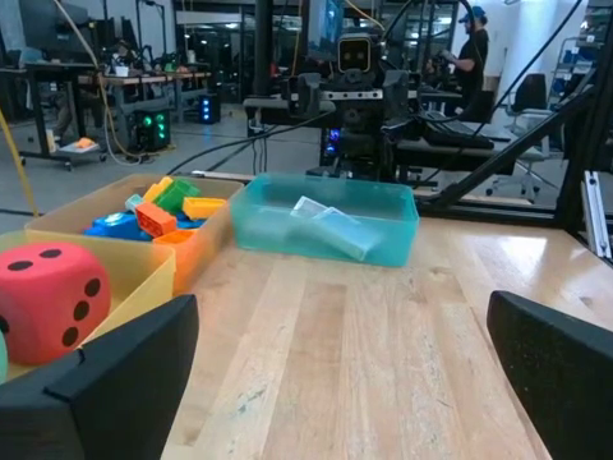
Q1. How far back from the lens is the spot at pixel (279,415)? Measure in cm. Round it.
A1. 30 cm

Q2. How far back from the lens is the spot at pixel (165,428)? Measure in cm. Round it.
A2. 9 cm

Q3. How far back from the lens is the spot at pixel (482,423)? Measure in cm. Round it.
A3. 30 cm

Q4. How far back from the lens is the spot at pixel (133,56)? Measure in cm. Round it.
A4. 406 cm

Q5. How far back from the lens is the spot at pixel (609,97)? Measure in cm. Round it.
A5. 62 cm

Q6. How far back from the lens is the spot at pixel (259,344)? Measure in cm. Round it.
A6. 37 cm

